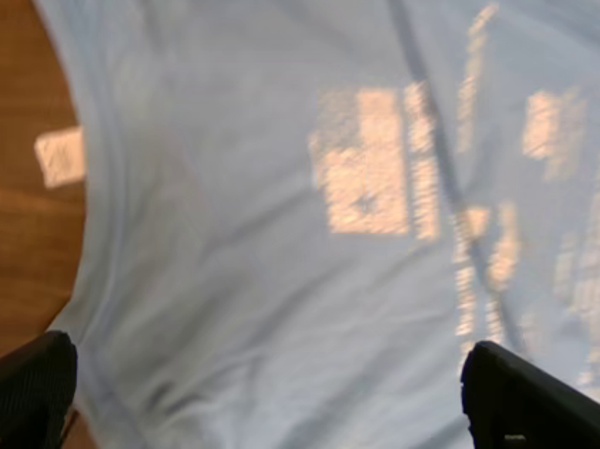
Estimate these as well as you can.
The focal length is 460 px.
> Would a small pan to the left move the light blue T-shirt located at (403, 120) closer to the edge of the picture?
yes
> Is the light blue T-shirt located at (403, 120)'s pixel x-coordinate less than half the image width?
no
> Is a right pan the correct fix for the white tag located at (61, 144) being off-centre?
no
